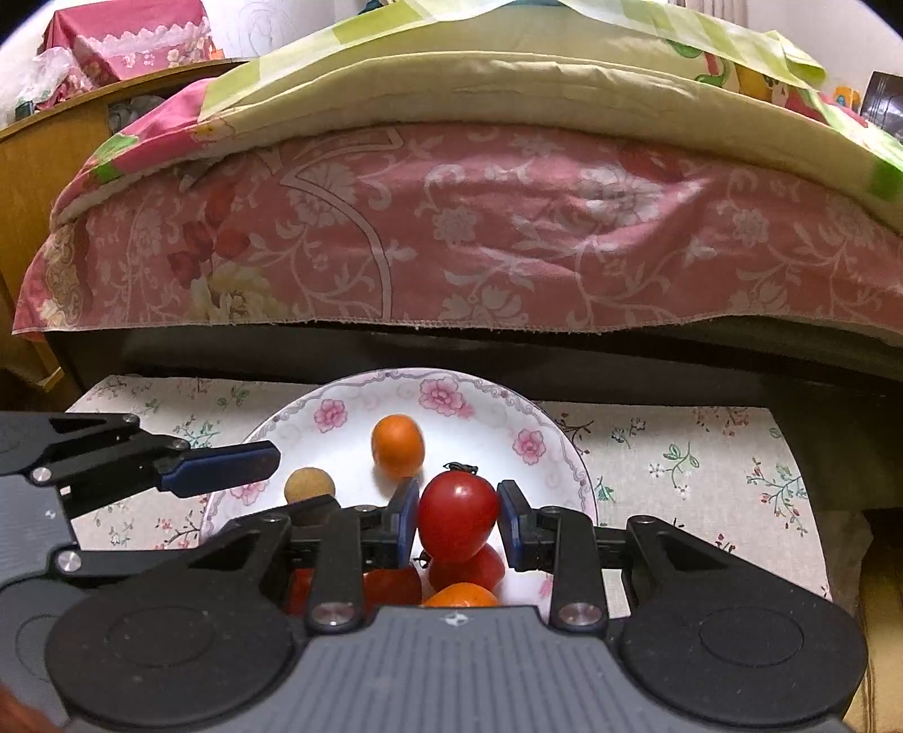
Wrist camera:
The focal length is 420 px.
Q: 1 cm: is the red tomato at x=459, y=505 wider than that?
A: Yes
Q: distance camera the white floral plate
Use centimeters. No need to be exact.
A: 22
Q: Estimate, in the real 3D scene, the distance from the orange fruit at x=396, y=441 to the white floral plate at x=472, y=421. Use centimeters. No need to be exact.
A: 4
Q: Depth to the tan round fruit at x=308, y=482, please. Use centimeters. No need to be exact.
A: 19
